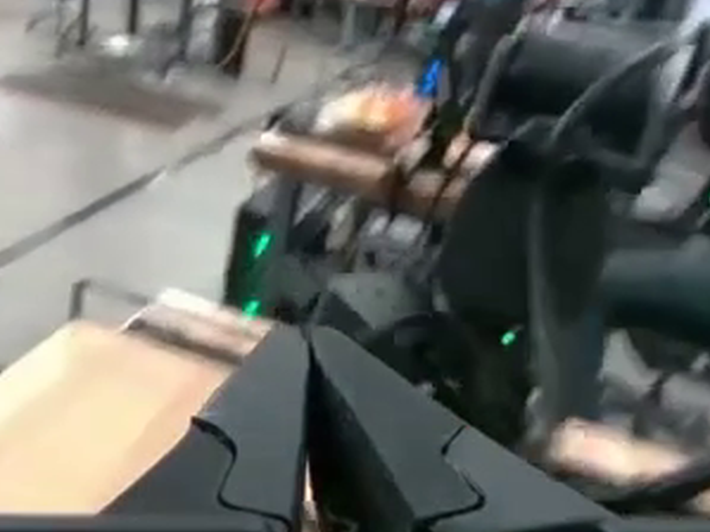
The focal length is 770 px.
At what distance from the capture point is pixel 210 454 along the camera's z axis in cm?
6.7

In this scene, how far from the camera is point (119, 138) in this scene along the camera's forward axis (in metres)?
4.115

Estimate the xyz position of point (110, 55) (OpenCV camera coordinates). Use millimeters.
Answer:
(-1793, -1544, 5404)

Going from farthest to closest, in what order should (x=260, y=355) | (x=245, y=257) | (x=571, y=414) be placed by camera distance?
(x=245, y=257), (x=571, y=414), (x=260, y=355)

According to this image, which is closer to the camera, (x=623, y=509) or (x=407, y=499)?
(x=407, y=499)

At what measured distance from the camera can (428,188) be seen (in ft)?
5.688

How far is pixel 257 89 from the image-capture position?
18.044 feet

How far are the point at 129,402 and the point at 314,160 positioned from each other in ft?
4.248

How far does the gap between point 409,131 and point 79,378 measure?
60.44 inches

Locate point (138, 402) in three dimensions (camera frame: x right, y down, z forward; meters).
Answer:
(-0.152, 0.096, 0.530)

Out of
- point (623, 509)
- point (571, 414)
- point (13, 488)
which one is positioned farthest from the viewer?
point (623, 509)

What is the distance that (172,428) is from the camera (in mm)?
511

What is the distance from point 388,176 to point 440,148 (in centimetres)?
21.9

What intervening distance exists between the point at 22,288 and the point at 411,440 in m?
2.686

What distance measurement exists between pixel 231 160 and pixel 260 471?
4.165m

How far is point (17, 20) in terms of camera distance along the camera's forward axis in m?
5.492

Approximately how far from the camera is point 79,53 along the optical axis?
549.6 centimetres

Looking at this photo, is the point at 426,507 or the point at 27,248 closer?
the point at 426,507

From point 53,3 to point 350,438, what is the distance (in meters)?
6.076

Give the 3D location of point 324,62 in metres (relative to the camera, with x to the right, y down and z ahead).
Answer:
(-0.230, -1.461, 5.501)

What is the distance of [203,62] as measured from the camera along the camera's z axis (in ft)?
17.991

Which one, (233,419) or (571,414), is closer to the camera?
(233,419)

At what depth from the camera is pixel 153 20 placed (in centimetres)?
544.1
